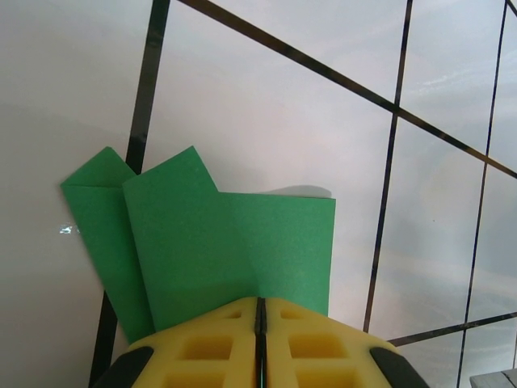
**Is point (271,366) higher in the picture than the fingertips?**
No

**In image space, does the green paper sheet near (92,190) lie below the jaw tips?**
No

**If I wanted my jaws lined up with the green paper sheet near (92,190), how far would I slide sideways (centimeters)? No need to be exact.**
Left 4 centimeters

